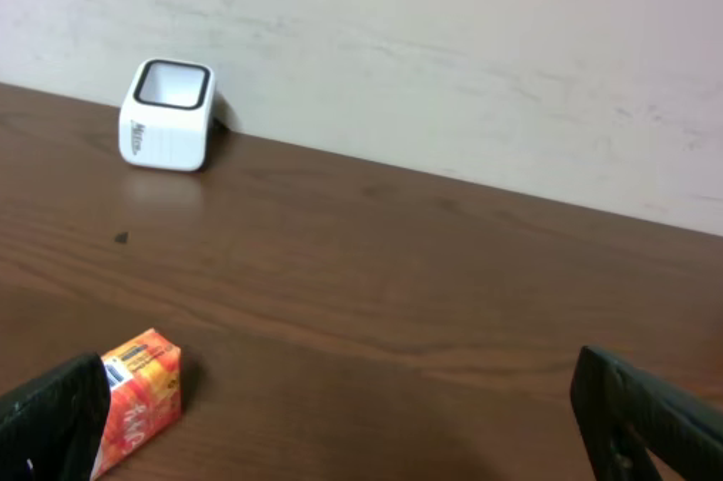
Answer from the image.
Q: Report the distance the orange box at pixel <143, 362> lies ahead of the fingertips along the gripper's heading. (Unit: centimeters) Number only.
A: 10.1
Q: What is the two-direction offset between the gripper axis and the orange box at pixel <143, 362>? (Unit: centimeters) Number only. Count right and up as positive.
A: (-9.2, -8.2)
